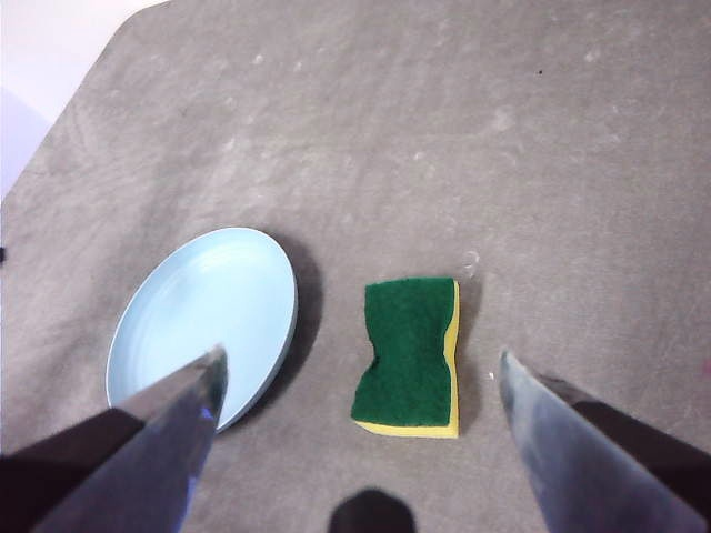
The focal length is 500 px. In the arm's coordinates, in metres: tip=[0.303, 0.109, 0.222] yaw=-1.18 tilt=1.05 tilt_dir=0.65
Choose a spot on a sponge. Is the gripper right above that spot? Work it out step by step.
Sponge: pixel (406, 393)
Where the gripper would land: (505, 505)
Gap right in the image ≈ -0.046 m
Gap up in the image ≈ 0.061 m
Image right, in the arm's axes = (cos(yaw), sin(yaw)) = (cos(-1.18), sin(-1.18)) = (0.381, -0.925)
Image up, in the arm's axes = (-sin(yaw), cos(yaw)) = (0.925, 0.381)
Move = gap right * image right + gap up * image up = -0.046 * (0.381, -0.925) + 0.061 * (0.925, 0.381) = (0.039, 0.066) m
Goal = tip + move = (0.303, 0.109) + (0.039, 0.066) = (0.342, 0.175) m
Distance to move = sqrt(0.039^2 + 0.066^2) = 0.077 m
Lined up (within 0.02 m)? 0.077 >= 0.02, so no
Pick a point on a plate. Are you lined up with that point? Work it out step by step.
Plate: pixel (223, 289)
Where the gripper would land: (505, 505)
Gap right in the image ≈ -0.231 m
Gap up in the image ≈ 0.199 m
Image right, in the arm's axes = (cos(yaw), sin(yaw)) = (cos(-1.18), sin(-1.18)) = (0.381, -0.925)
Image up, in the arm's axes = (-sin(yaw), cos(yaw)) = (0.925, 0.381)
Move = gap right * image right + gap up * image up = -0.231 * (0.381, -0.925) + 0.199 * (0.925, 0.381) = (0.096, 0.289) m
Goal = tip + move = (0.303, 0.109) + (0.096, 0.289) = (0.399, 0.398) m
Distance to move = sqrt(0.096^2 + 0.289^2) = 0.305 m
Lined up (within 0.02 m)? 0.305 >= 0.02, so no
